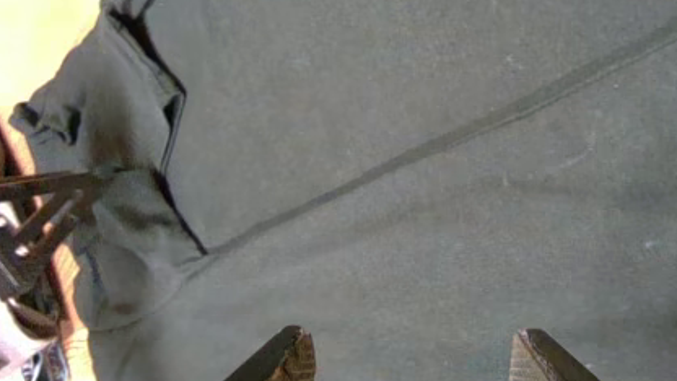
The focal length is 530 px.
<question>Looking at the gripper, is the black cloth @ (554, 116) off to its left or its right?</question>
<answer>right</answer>
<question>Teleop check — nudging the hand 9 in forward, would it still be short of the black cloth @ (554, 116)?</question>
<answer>no</answer>
